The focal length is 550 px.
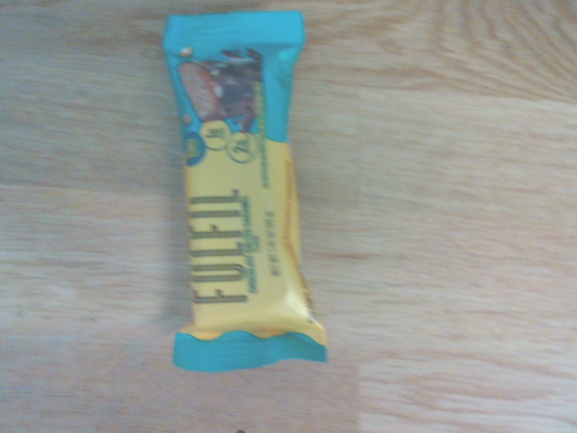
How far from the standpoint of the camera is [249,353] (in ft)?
0.667

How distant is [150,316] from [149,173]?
0.056 meters

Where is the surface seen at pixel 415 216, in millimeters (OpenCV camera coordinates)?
(51, 0, 223)

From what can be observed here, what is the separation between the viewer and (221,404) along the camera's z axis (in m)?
0.213

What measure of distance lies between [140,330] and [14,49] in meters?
0.124

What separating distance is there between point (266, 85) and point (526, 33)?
0.376 ft

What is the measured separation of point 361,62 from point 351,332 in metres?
0.110

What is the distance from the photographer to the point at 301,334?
0.672ft

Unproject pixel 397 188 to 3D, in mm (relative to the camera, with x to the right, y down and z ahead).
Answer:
(44, -11, 224)

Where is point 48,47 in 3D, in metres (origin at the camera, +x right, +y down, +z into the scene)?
(-0.098, -0.069, 0.228)

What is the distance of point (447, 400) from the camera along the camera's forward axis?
0.711 feet

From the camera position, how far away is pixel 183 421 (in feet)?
0.696

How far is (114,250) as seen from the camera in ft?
0.716

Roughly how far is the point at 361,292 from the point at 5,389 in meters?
0.140

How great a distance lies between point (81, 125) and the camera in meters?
0.225

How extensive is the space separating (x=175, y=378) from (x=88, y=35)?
14.3 cm

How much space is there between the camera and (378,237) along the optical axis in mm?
222

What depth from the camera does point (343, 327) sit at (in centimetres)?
21.7
